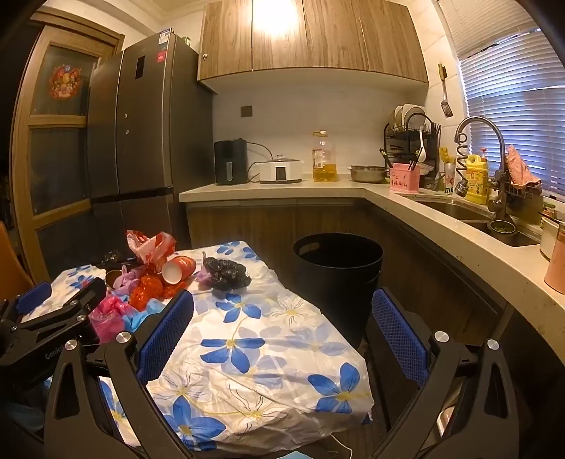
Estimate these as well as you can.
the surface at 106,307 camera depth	0.258 meters
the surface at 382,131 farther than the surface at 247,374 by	1.143 meters
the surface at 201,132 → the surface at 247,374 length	1.462 meters
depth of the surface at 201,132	1.321 meters
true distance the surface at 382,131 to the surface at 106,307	1.802 meters
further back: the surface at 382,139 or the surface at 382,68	The surface at 382,139
